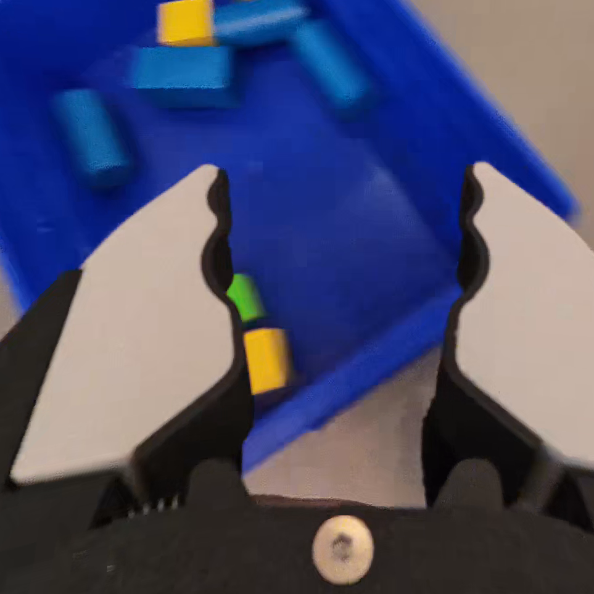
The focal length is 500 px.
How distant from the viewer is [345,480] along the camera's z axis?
0.29 meters

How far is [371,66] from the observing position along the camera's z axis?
0.866 ft

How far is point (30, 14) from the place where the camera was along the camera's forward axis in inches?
11.43

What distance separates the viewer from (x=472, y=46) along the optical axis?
287 millimetres

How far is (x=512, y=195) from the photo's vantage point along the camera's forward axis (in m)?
0.10

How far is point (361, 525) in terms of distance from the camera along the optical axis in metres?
0.06

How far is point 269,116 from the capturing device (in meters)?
0.31

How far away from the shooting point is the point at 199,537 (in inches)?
2.24
